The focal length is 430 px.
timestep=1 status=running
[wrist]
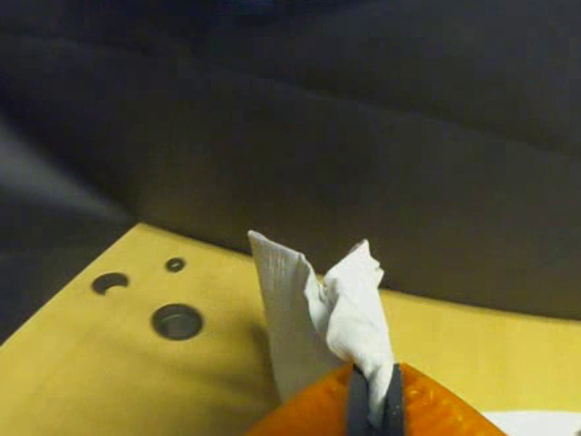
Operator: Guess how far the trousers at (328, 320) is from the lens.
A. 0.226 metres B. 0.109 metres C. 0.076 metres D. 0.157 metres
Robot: D. 0.157 metres
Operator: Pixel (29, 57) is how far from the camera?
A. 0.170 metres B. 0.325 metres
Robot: B. 0.325 metres
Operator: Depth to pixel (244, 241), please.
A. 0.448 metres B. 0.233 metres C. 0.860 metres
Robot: A. 0.448 metres
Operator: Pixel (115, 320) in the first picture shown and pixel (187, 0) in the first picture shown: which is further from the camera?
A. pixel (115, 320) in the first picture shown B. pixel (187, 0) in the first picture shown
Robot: A. pixel (115, 320) in the first picture shown
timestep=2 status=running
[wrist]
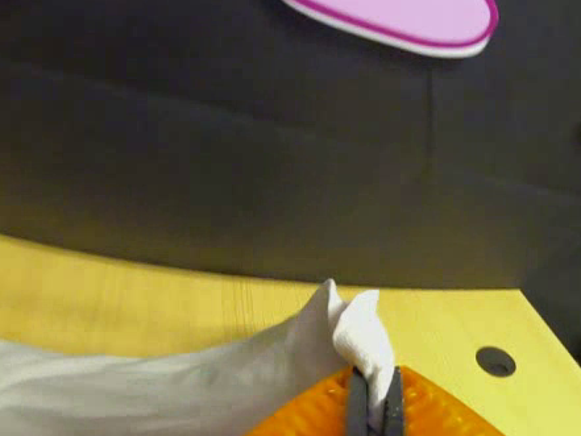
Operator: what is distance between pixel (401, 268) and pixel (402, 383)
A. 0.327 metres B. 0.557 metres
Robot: A. 0.327 metres
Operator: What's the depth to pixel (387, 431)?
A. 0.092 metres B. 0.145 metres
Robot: A. 0.092 metres
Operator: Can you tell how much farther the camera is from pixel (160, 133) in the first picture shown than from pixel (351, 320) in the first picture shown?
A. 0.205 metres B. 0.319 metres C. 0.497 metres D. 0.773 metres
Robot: A. 0.205 metres
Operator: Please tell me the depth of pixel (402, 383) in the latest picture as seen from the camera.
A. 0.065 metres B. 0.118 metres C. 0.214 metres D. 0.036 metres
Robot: B. 0.118 metres
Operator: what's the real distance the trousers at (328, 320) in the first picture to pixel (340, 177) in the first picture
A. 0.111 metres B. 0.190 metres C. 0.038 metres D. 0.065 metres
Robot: B. 0.190 metres
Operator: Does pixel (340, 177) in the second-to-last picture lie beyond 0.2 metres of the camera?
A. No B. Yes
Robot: B. Yes
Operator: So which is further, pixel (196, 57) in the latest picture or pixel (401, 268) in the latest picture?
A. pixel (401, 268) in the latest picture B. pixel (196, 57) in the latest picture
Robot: A. pixel (401, 268) in the latest picture
